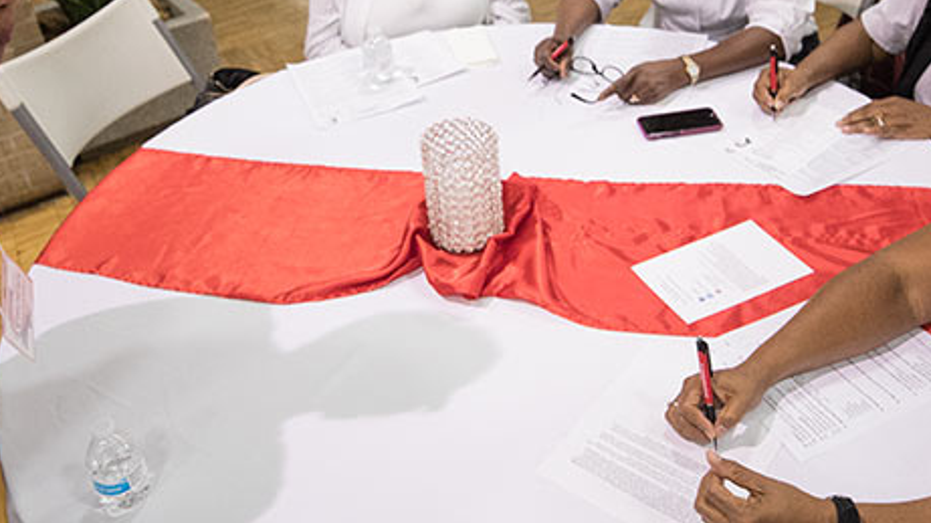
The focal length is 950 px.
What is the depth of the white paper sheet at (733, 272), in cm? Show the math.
Edges: (632, 267), (812, 272)
Real size across the line of sight ≈ 31.0 cm
Apparent size = sqrt((812 - 632)^2 + (272 - 267)^2) = 180 px
Depth = focal length * real size / apparent size = 950 * 31.0 / 180 = 163.6 cm
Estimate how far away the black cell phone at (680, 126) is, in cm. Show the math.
Edges: (639, 128), (719, 118)
Real size across the line of sight ≈ 17.4 cm
Apparent size = sqrt((719 - 639)^2 + (128 - 118)^2) = 81 px
Depth = focal length * real size / apparent size = 950 * 17.4 / 81 = 204.1 cm
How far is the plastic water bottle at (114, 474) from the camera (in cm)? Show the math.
Edges: (110, 421), (111, 515)
Real size across the line of sight ≈ 13.0 cm
Apparent size = sqrt((111 - 110)^2 + (515 - 421)^2) = 94 px
Depth = focal length * real size / apparent size = 950 * 13.0 / 94 = 131.4 cm
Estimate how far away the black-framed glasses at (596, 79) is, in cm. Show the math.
Edges: (571, 73), (622, 73)
Real size across the line of sight ≈ 12.3 cm
Apparent size = 622 - 571 = 51 px
Depth = focal length * real size / apparent size = 950 * 12.3 / 51 = 229.1 cm
